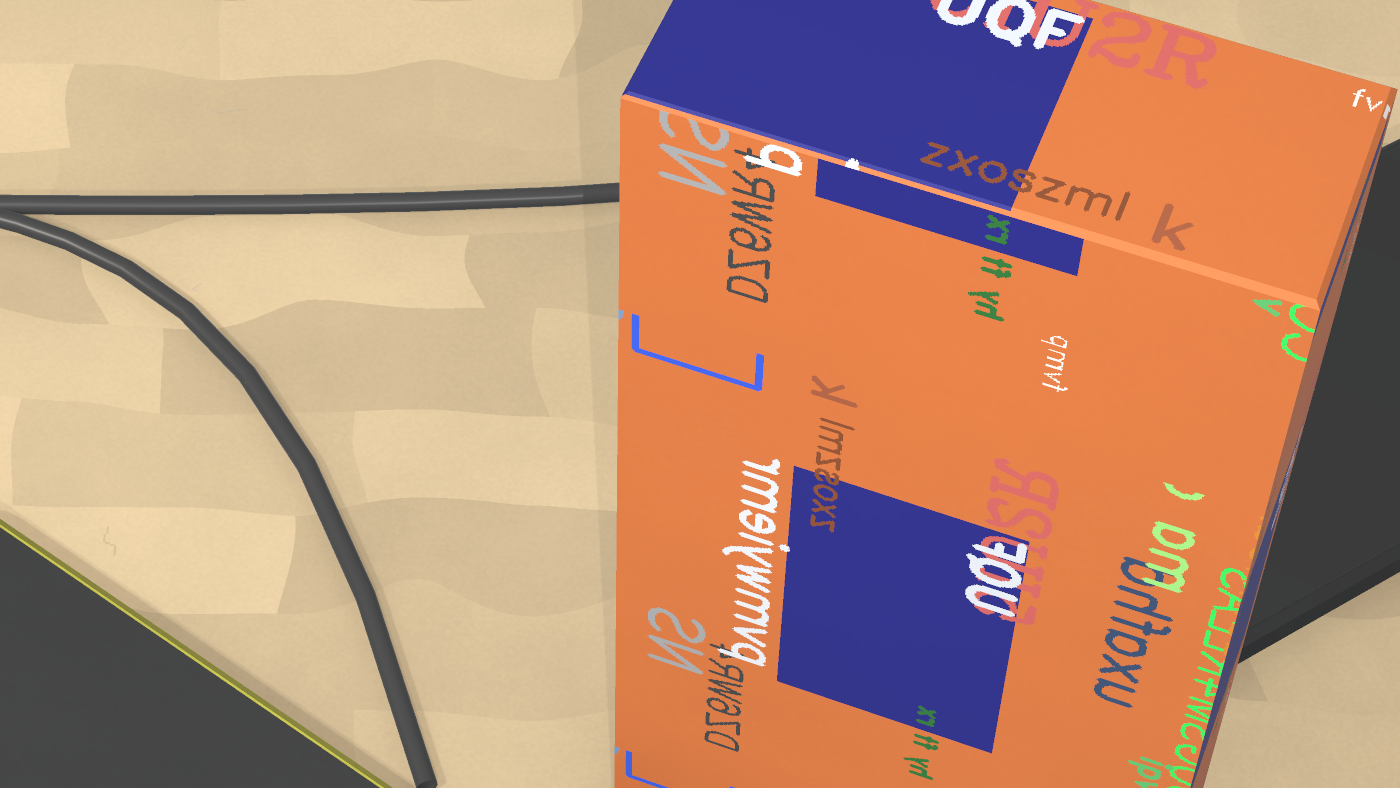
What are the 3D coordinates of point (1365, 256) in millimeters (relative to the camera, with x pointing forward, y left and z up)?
(621, -121, 25)

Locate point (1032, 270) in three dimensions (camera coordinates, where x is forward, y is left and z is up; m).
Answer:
(0.408, -0.040, 0.015)

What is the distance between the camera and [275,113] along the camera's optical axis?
2.121ft

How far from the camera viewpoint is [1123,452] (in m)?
0.43

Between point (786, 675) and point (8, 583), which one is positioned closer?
point (786, 675)

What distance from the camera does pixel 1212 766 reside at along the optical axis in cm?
56.5

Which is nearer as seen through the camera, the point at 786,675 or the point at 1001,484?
the point at 1001,484

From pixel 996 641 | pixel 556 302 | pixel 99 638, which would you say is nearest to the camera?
pixel 996 641

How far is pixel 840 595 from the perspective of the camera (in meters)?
0.48

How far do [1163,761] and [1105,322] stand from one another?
0.303 ft

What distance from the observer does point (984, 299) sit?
0.42m

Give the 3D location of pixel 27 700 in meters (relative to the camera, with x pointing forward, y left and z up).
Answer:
(0.557, 0.110, -0.050)

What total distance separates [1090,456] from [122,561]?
214mm

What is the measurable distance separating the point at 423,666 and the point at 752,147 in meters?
0.19

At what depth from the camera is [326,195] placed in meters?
0.63

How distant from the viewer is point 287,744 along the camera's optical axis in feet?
1.82

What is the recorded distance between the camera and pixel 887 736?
19.71 inches

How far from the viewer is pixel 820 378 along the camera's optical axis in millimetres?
440

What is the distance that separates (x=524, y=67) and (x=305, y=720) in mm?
150

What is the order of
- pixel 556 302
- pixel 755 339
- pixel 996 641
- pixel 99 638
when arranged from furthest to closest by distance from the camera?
pixel 556 302, pixel 99 638, pixel 996 641, pixel 755 339

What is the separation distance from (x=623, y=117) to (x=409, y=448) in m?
0.20

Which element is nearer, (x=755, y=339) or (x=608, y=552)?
(x=755, y=339)

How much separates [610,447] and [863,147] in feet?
0.66
